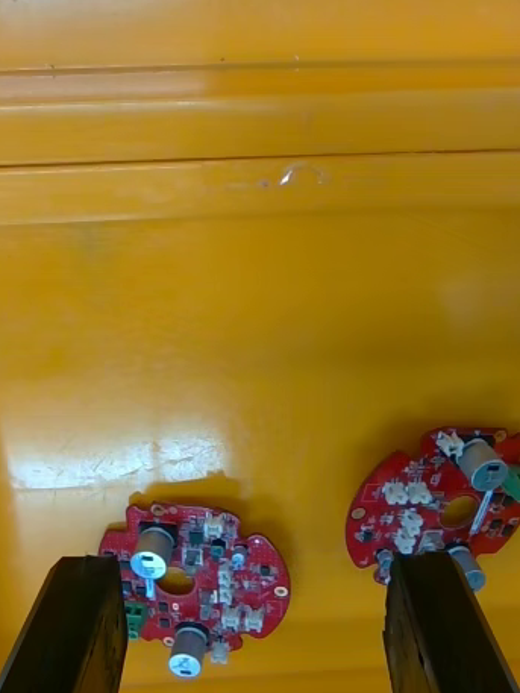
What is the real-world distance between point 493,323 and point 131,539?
0.186 m

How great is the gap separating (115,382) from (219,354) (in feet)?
0.146

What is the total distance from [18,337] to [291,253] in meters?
0.113

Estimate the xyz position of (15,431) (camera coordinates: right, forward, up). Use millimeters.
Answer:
(-104, 257, -36)

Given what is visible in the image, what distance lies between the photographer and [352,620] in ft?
1.044

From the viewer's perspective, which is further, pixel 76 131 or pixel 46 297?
pixel 46 297

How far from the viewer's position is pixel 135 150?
0.146 metres

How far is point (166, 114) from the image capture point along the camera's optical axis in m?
0.142

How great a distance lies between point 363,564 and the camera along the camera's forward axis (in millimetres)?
283

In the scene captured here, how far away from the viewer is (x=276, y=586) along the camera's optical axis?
28.6cm

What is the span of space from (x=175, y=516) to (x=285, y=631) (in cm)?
9.8

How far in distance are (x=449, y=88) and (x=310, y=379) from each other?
0.136 meters

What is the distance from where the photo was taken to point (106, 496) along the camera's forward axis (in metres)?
0.274

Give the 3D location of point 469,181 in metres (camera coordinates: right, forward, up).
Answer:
(0.054, 0.151, 0.043)

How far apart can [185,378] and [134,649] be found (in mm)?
164

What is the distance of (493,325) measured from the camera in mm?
243

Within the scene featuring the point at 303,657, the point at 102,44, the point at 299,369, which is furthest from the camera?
the point at 303,657

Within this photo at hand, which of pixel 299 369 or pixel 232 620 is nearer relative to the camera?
pixel 299 369

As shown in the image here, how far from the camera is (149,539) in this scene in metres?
0.271

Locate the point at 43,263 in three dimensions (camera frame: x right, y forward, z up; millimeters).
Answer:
(-82, 223, 32)

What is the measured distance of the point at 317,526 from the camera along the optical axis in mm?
288

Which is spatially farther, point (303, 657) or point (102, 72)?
point (303, 657)

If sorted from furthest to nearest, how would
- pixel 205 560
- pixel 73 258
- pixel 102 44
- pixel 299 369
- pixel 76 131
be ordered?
pixel 205 560 → pixel 299 369 → pixel 73 258 → pixel 102 44 → pixel 76 131
